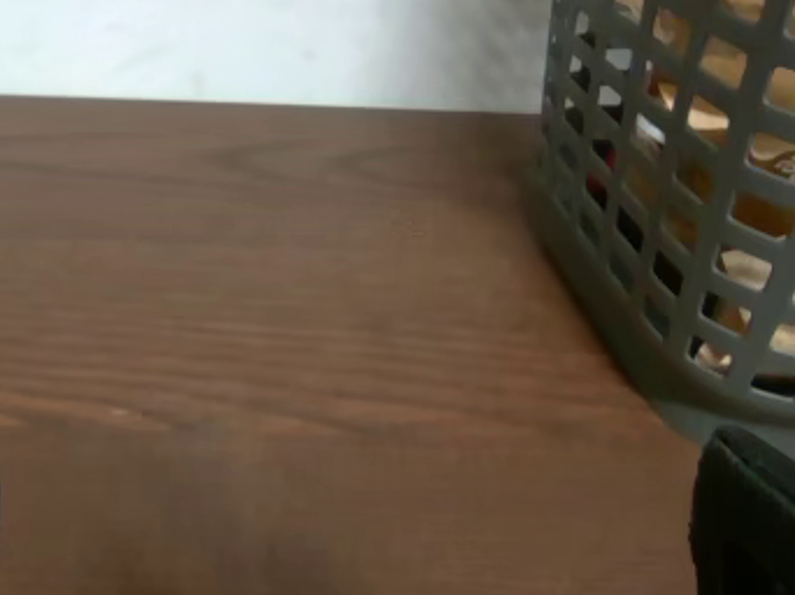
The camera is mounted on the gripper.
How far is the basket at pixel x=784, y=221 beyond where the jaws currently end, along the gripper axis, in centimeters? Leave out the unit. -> 16.8
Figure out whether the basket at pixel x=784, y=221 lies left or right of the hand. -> right
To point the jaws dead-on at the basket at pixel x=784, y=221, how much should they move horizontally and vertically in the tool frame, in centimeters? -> right: 17.4; down: 4.7
